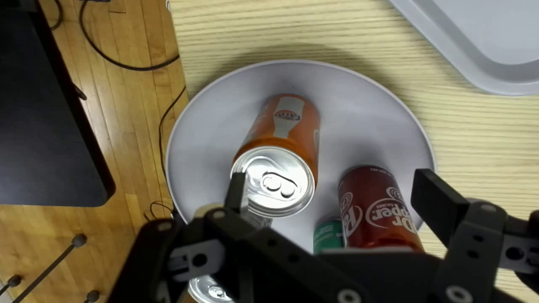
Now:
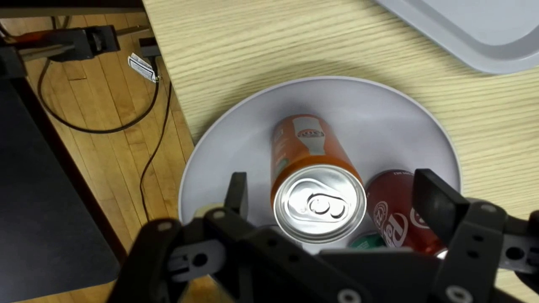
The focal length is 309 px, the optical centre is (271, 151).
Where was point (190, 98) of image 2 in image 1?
[192, 57]
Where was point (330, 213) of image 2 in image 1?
[280, 192]
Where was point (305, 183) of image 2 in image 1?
[261, 160]
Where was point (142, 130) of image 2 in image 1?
[169, 74]
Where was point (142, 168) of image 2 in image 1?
[164, 111]
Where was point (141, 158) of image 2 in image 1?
[164, 101]
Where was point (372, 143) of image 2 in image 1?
[356, 135]
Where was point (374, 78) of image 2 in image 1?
[370, 73]
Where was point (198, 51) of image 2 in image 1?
[204, 13]
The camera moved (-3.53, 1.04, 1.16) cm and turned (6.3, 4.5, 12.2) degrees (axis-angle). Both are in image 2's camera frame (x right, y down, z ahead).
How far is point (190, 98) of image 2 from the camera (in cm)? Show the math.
Same point in image 1: (192, 57)
Lens distortion: small
With the camera's turn undone = (192, 57) rotated by (-6.3, -4.5, -12.2) degrees = (153, 112)
Parallax in x = 153 - 190 = -37 px
Pixels from centre = 153 - 271 = -118 px
Depth = (focal length × move right - pixels from centre × move ahead) / parallax = (309 × (-3.53) - (-118) × 1.16) / (-37) = (-1090.77 - (-136.88)) / (-37) = -953.89 / (-37) = 25.8 cm
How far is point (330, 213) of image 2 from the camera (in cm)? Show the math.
Same point in image 1: (280, 192)
Lens distortion: small
With the camera's turn undone = (280, 192) rotated by (-6.3, -4.5, -12.2) degrees = (268, 227)
Parallax in x = 268 - 330 = -62 px
Pixels from centre = 268 - 271 = -3 px
Depth = (focal length × move right - pixels from centre × move ahead) / parallax = (309 × (-3.53) - (-3) × 1.16) / (-62) = (-1090.77 - (-3.48)) / (-62) = -1087.29 / (-62) = 17.5 cm
